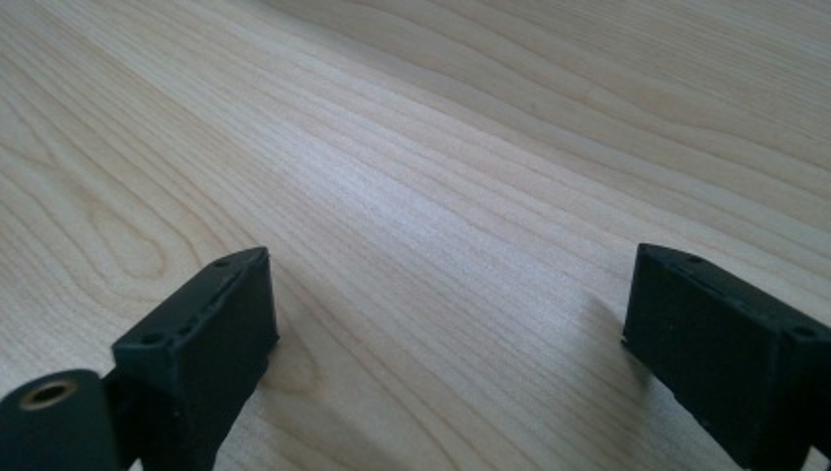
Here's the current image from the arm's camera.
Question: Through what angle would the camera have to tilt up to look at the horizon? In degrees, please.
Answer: 62 deg.

